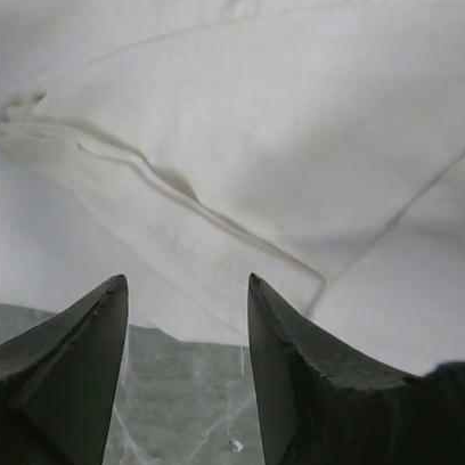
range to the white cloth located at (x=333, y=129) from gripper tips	0.084 meters
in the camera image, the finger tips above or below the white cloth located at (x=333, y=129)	below
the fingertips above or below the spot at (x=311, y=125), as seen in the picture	below
